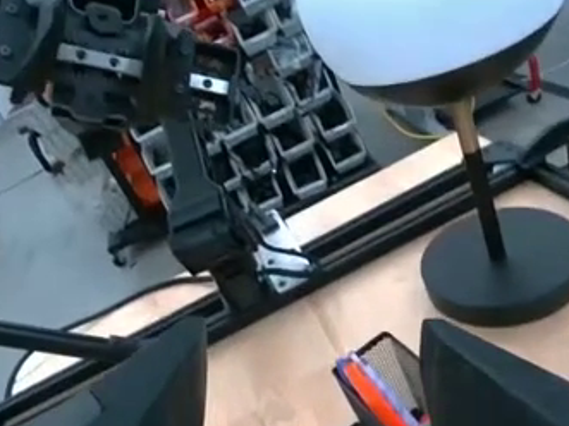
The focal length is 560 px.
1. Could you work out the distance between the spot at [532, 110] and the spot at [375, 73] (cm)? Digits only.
227.7
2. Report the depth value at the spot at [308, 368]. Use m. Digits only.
0.559
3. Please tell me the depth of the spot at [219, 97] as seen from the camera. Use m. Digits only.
0.375
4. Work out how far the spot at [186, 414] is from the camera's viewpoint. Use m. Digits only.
0.085
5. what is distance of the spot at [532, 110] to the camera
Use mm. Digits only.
2440
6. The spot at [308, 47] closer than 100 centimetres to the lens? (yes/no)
no
